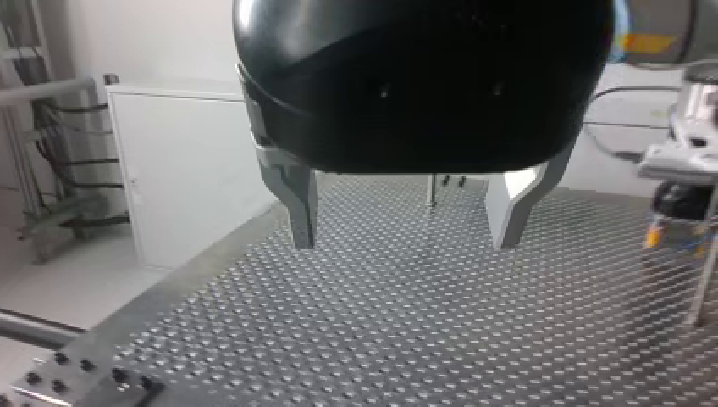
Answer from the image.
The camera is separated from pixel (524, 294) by 59.9 cm.
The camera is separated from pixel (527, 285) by 61.8 cm.
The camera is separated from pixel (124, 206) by 222.4 cm.
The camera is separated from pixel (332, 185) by 94.8 cm.
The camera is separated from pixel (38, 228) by 204.3 cm.
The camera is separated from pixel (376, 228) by 77.0 cm.
